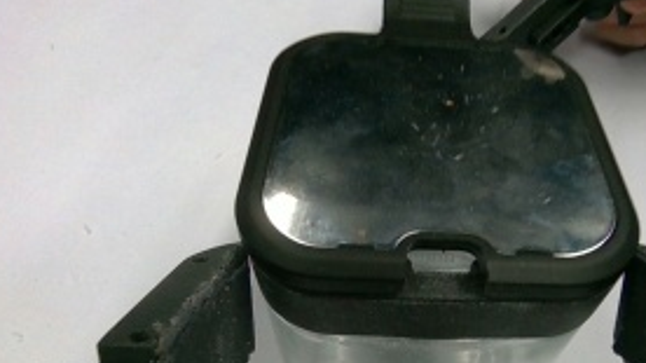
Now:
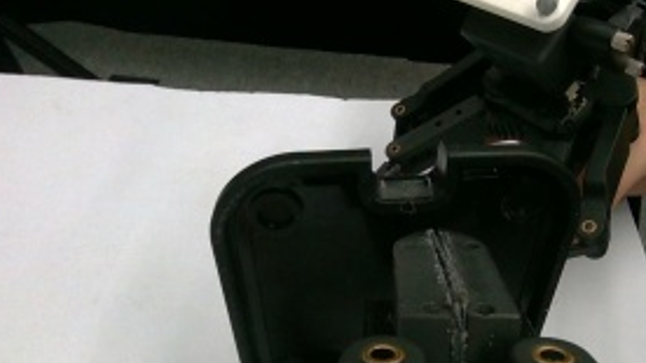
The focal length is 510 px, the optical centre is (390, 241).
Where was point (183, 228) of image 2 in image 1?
[246, 18]
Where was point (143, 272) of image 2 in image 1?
[203, 45]
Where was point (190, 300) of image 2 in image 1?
[244, 70]
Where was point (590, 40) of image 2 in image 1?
out of view
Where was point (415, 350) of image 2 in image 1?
on the gripper
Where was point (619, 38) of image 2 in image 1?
out of view
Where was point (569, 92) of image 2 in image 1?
out of view
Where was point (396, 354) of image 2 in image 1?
on the gripper
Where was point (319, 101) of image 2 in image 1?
out of view
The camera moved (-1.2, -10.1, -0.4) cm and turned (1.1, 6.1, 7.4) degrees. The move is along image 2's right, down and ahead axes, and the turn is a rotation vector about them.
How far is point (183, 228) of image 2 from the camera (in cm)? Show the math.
Same point in image 1: (246, 18)
Lens distortion: small
With the camera's turn undone = (246, 18) rotated by (-1.1, -6.1, -7.4) degrees = (159, 45)
Shift in y = 45 - 228 = -183 px
Pixels from centre = 45 - 241 = -196 px
Depth = (focal length * move down - pixels from centre * move ahead) / shift = (510 * (-10.1) - (-196) * (-0.4)) / (-183) = (-5151 - 78.4) / (-183) = -5229.4 / (-183) = 28.6 cm
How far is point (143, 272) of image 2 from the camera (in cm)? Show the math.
Same point in image 1: (203, 45)
Lens distortion: small
With the camera's turn undone = (203, 45) rotated by (-1.1, -6.1, -7.4) degrees = (116, 77)
Shift in y = 77 - 272 = -195 px
Pixels from centre = 77 - 241 = -164 px
Depth = (focal length * move down - pixels from centre * move ahead) / shift = (510 * (-10.1) - (-164) * (-0.4)) / (-195) = (-5151 - 65.6) / (-195) = -5216.6 / (-195) = 26.8 cm
